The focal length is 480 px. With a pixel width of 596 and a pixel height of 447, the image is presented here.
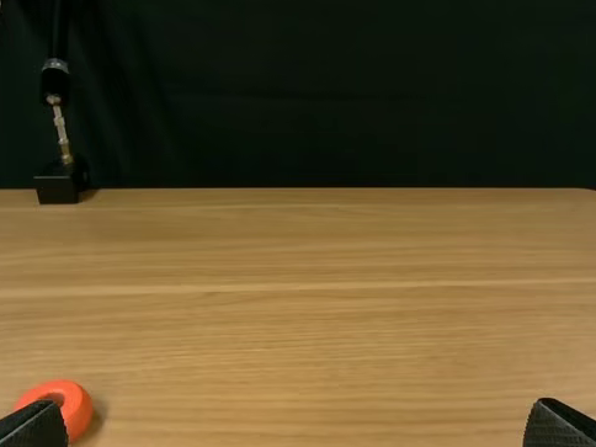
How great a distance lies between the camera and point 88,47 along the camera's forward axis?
2.128 feet

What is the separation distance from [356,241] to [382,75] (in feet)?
0.969

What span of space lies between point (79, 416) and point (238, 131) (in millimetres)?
507

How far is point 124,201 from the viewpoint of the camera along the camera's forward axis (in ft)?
1.885

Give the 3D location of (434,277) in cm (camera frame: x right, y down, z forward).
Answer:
(12.6, 5.1, 44.5)

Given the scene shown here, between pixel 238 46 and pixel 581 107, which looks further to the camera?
pixel 581 107

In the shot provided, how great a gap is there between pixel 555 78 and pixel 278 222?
46.9 cm

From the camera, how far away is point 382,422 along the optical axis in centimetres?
28.9

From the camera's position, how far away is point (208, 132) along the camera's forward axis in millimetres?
706

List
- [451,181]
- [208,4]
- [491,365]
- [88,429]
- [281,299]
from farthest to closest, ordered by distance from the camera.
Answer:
[451,181] → [208,4] → [281,299] → [491,365] → [88,429]

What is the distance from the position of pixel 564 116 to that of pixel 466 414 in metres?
0.586

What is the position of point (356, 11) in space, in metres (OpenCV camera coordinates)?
(0.077, -0.278, 0.646)

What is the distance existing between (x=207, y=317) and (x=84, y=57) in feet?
1.511

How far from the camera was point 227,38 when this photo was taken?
653mm

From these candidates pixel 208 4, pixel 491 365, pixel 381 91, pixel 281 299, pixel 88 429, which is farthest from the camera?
pixel 381 91

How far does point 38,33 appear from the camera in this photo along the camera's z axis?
622 mm

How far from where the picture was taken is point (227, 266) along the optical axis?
1.473 ft

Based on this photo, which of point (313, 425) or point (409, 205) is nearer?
point (313, 425)

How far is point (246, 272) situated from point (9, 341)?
0.198 meters

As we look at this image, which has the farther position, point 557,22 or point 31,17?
point 557,22

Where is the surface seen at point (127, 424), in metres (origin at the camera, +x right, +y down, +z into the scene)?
(-0.104, 0.122, 0.281)

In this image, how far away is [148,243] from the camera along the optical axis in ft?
1.588

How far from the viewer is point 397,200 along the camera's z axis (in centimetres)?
60.4
